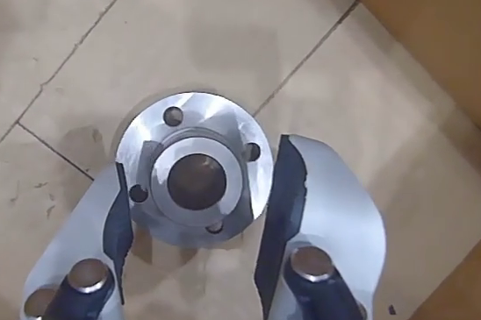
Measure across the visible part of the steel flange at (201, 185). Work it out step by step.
Actual size ≈ 5.3 cm
Opposite edges: (176, 94), (218, 244)
Size in pixels = √((218 − 176)² + (244 − 94)²) = 156 px
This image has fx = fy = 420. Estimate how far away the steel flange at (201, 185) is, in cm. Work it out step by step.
Distance = focal length × actual size / size in pixels = 420 × 5.3 / 156 = 14.3 cm
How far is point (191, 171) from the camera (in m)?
0.14
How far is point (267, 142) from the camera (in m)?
0.15
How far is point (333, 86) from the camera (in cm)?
15.7
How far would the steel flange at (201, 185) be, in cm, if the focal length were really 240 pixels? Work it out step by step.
Distance = focal length × actual size / size in pixels = 240 × 5.3 / 156 = 8.2 cm
